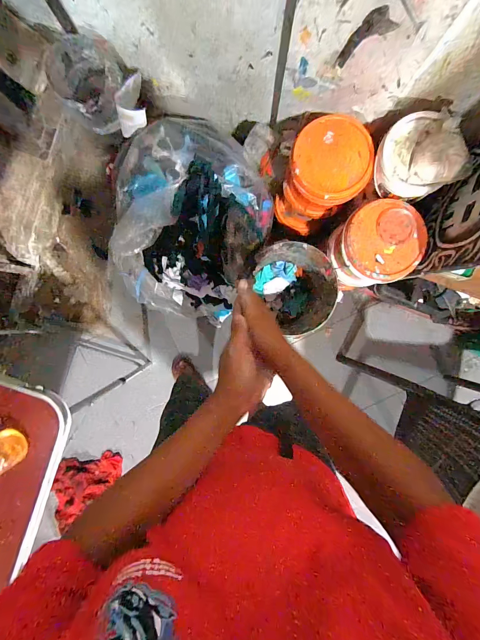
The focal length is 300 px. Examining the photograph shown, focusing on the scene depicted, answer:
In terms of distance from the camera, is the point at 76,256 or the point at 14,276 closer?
the point at 14,276

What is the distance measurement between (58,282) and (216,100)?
983 millimetres

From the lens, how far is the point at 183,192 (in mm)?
966

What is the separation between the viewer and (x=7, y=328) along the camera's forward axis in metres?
1.209

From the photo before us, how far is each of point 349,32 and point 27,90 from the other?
113.1 centimetres

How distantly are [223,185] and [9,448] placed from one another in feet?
2.856

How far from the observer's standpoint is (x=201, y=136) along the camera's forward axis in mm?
1086

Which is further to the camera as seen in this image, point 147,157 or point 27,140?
point 27,140

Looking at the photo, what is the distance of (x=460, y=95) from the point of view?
72.1 centimetres

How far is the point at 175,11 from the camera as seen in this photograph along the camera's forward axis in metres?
0.855

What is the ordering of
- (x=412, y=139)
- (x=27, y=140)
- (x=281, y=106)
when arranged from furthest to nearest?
(x=27, y=140)
(x=281, y=106)
(x=412, y=139)

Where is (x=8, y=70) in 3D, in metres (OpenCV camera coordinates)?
(-0.804, -0.866, 1.053)

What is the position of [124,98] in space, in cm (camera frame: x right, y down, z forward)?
(-42.8, -81.9, 111.9)

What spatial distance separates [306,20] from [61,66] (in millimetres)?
932

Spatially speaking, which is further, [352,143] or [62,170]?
[62,170]

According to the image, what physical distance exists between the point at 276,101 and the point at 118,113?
1.779 feet

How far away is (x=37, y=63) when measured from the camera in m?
1.065

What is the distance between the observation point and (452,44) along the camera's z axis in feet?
2.020

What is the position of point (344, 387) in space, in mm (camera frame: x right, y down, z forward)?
(435, 283, 1259)

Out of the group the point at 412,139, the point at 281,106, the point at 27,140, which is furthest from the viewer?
the point at 27,140

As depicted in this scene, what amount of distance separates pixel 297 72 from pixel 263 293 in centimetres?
72.7

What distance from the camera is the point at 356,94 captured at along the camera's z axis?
2.579 ft

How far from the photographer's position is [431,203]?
0.869 meters
